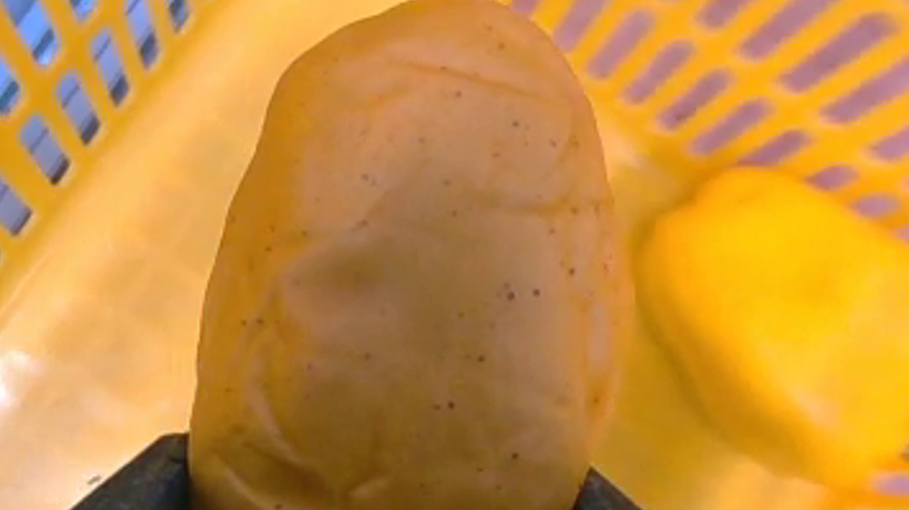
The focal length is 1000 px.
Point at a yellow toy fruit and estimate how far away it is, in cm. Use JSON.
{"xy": [805, 324], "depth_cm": 26.6}
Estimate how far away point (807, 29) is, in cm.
24.7
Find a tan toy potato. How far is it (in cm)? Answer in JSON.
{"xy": [408, 329], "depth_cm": 11.6}
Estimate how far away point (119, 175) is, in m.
0.30
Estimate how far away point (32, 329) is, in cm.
29.9
